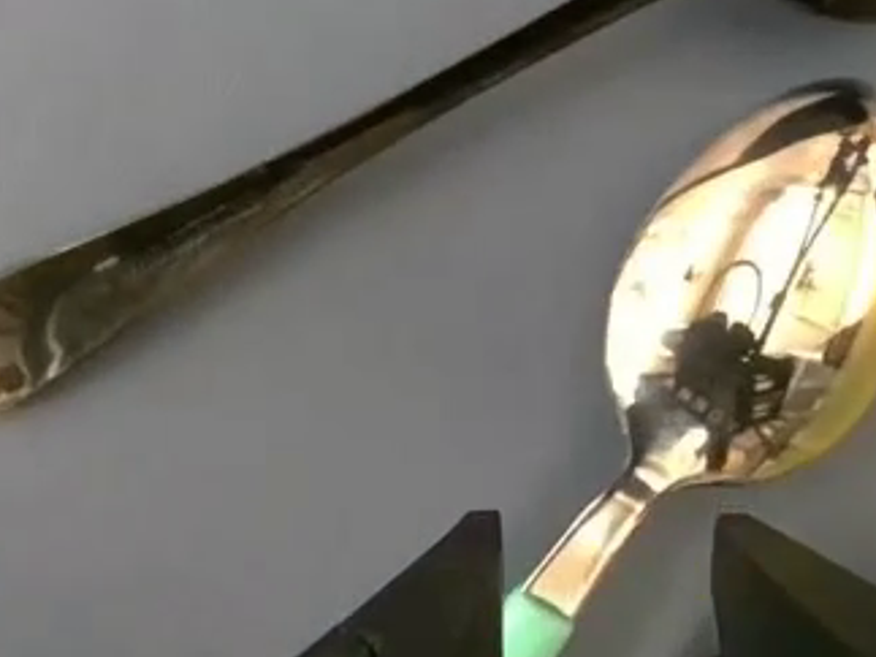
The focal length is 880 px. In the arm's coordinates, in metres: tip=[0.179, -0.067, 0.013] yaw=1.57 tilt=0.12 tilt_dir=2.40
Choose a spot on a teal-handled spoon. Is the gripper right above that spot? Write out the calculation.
Teal-handled spoon: pixel (747, 365)
Where the gripper would land: (589, 483)
Offset right in the picture ~ 0.019 m
Offset up in the picture ~ 0.020 m
Picture right, in the arm's axes = (cos(yaw), sin(yaw)) = (cos(1.57), sin(1.57)) = (0.001, 1.000)
Picture up, in the arm's axes = (-sin(yaw), cos(yaw)) = (-1.000, 0.001)
Move = offset right * picture right + offset up * picture up = 0.019 * (0.001, 1.000) + 0.020 * (-1.000, 0.001) = (-0.020, 0.019) m
Target = tip + move = (0.179, -0.067) + (-0.020, 0.019) = (0.159, -0.048) m
Distance to move = sqrt((-0.020)**2 + 0.019**2) = 0.028 m
Lined up (within 0.02 m)? 0.028 >= 0.02, so no
